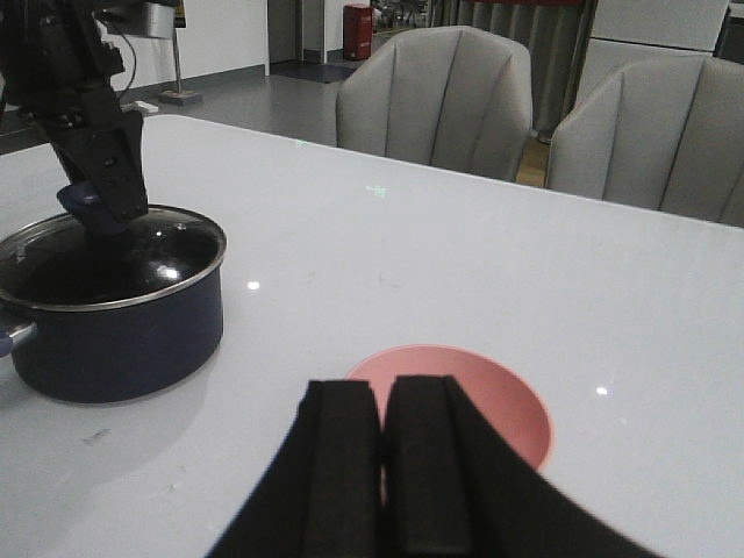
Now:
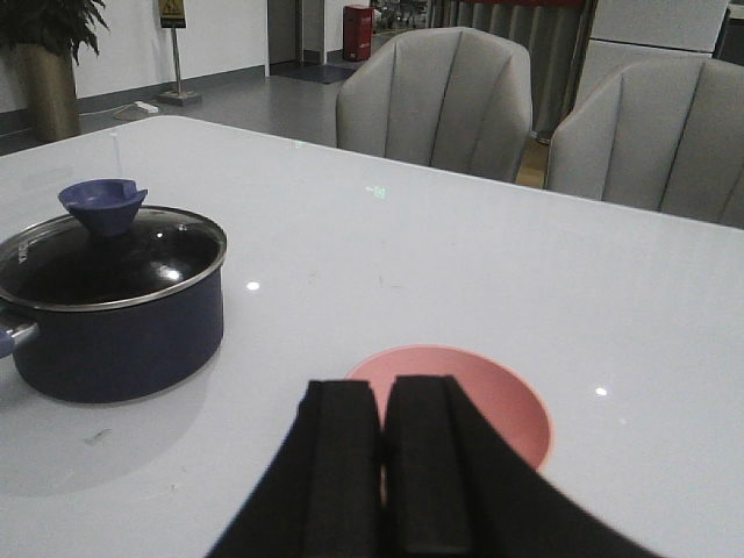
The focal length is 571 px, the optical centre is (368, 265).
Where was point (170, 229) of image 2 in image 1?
[169, 228]
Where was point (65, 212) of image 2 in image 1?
[64, 211]
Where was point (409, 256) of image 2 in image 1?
[409, 255]
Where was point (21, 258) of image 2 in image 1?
[19, 257]
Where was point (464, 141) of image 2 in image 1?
[464, 140]
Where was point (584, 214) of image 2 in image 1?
[584, 213]
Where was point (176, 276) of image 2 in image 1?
[175, 275]
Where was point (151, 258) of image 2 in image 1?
[150, 258]
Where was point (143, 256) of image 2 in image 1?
[142, 255]
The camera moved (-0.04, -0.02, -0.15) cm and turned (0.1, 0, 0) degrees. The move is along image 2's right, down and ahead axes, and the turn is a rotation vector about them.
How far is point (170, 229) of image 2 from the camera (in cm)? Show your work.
Match in image 1: (169, 228)
Lens distortion: small
Corrected for the turn = (169, 228) rotated by (-0.1, 0, 0) degrees = (169, 229)
Parallax in x = 169 − 170 = -1 px, too small to triangulate
Estimated depth ≈ 47.4 cm
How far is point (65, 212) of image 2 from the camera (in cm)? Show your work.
Match in image 1: (64, 211)
Lens distortion: small
Corrected for the turn = (64, 211) rotated by (-0.1, 0, 0) degrees = (64, 212)
Parallax in x = 64 − 65 = -1 px, too small to triangulate
Estimated depth ≈ 72.5 cm
